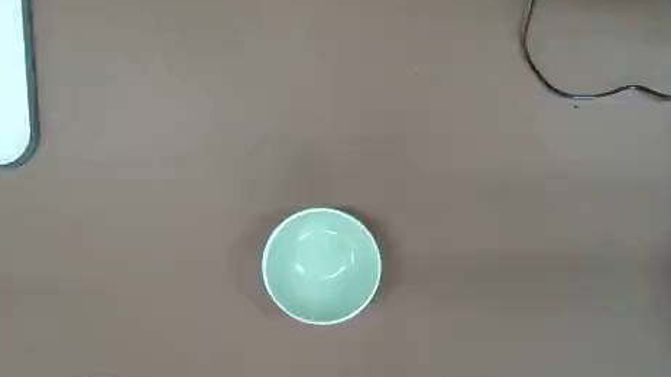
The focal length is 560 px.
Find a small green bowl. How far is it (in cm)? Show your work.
Position in the image: (321, 266)
Opposite edges: (262, 267), (382, 267)
Span in the image = 382 - 262 = 120 px
Physical span ~ 12.5 cm
Depth = focal length * physical span / span in the image = 560 * 12.5 / 120 = 58.3 cm
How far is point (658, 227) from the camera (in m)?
0.603
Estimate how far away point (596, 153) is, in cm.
59.8
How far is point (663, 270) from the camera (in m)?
0.608
